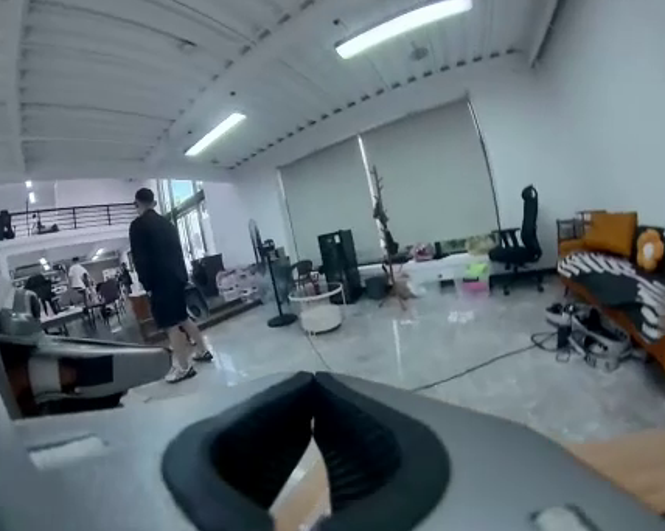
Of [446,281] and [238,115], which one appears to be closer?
[238,115]

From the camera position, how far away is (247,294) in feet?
13.72

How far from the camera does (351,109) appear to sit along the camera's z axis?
10.677 feet

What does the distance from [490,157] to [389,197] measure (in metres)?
1.53

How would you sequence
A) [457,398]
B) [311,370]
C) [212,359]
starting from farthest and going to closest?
[212,359] → [311,370] → [457,398]

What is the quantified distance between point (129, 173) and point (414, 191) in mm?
4415

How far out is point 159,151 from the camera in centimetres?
265.1

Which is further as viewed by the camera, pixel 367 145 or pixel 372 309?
pixel 367 145

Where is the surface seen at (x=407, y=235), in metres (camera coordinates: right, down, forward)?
(1.147, -0.456, 3.457)

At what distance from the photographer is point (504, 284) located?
97.84 inches

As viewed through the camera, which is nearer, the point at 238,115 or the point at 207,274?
the point at 238,115

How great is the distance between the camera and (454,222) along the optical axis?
3.11 meters

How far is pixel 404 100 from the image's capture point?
2893mm

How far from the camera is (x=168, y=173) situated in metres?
3.33

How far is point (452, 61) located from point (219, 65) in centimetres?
284.8

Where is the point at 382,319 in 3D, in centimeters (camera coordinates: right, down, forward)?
(54.6, 57.7, 246.3)

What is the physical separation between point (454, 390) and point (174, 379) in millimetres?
2197

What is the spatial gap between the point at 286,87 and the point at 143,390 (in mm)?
3576

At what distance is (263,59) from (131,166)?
2777 mm

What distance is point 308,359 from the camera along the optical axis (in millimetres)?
1905

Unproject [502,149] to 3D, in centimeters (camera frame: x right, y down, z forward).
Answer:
(222.1, -147.3, 248.4)

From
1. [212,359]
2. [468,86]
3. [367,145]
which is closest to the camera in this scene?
[212,359]

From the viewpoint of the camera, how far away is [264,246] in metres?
2.81
